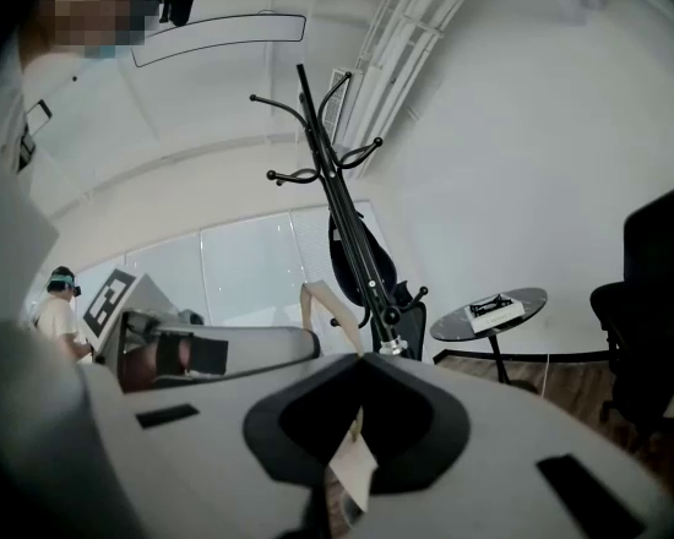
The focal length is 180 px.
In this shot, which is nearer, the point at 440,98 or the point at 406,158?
the point at 440,98

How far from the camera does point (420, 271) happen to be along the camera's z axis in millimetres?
2116

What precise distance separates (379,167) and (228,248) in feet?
7.431

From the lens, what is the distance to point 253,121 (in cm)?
189.6

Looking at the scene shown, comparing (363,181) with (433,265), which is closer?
(433,265)

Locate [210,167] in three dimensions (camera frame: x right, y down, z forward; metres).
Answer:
(-1.740, -1.341, 2.073)

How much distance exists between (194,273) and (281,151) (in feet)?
6.329

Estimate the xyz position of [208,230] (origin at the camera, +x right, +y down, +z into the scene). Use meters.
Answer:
(-1.466, -0.421, 1.900)

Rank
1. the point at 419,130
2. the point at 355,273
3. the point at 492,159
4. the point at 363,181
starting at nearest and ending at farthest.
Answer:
the point at 355,273 < the point at 492,159 < the point at 419,130 < the point at 363,181

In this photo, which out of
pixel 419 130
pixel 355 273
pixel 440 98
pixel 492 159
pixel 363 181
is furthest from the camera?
pixel 363 181

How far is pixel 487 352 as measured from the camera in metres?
1.476

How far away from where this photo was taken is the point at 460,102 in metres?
1.035

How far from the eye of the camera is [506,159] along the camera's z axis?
2.919 ft

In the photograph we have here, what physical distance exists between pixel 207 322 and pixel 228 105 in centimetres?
243.0

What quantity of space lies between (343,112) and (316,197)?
3.397 ft

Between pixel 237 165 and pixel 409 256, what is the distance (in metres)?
2.587

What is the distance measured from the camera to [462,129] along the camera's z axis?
113.6 centimetres

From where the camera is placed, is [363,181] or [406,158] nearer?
[406,158]

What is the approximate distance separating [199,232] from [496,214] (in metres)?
2.939

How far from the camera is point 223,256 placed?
1.865 meters

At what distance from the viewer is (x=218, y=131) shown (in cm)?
186.1

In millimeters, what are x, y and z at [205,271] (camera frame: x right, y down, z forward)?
(-1408, 31, 1796)

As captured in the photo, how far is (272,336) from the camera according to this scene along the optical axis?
0.354 feet
